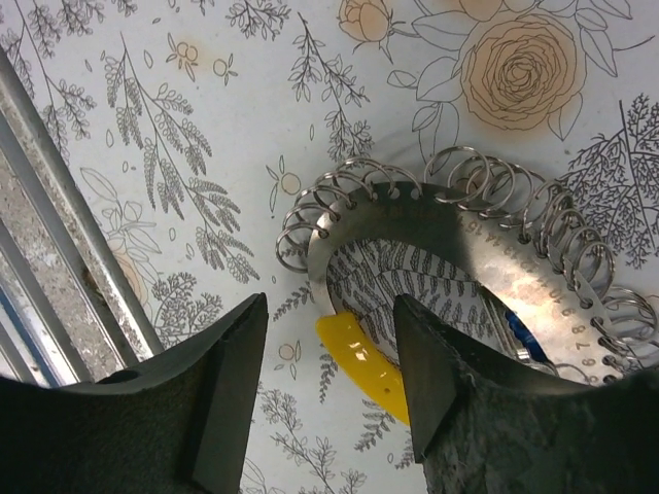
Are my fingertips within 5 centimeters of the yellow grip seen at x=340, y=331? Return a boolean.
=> True
